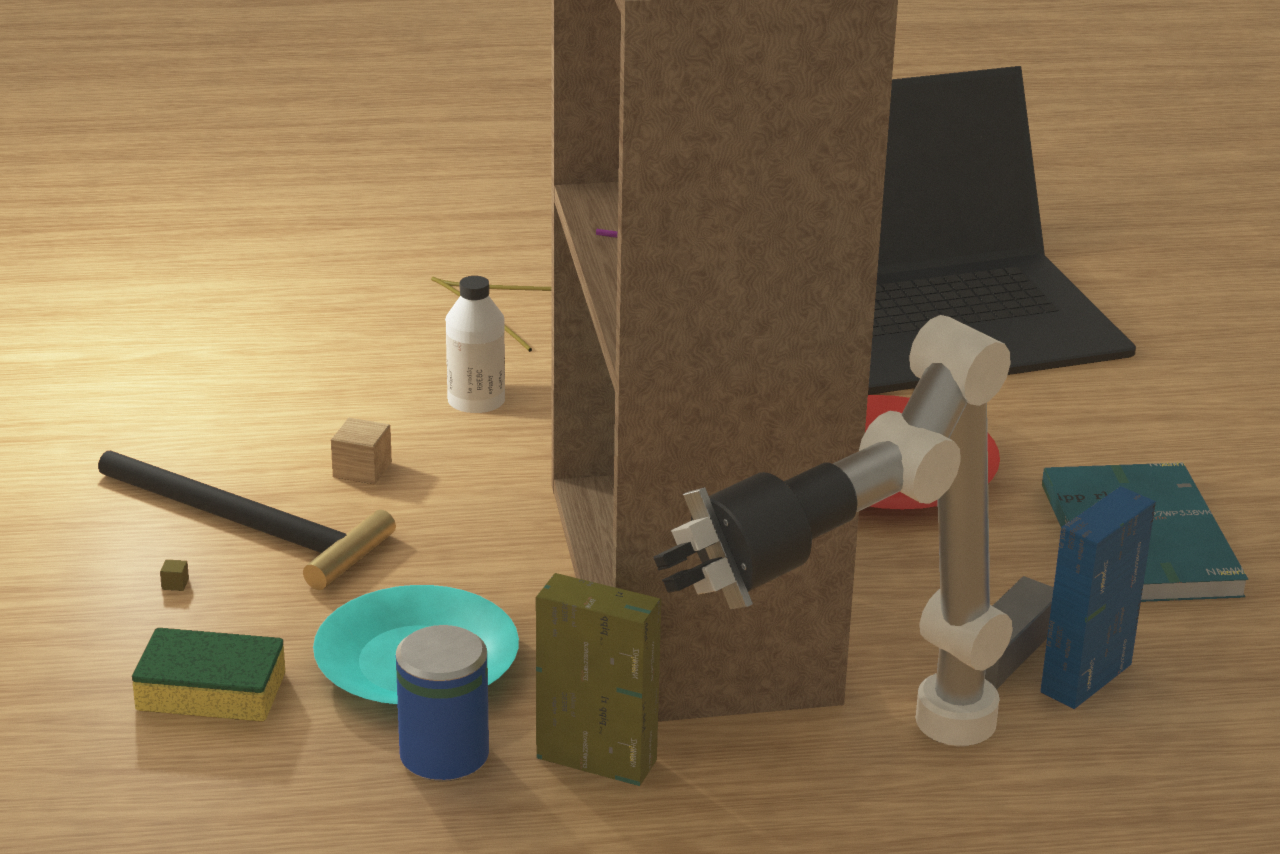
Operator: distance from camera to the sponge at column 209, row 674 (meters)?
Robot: Roughly 2.05 m.
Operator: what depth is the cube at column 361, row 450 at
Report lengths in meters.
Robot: 2.37 m.
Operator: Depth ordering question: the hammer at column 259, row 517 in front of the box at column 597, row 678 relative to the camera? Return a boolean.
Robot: false
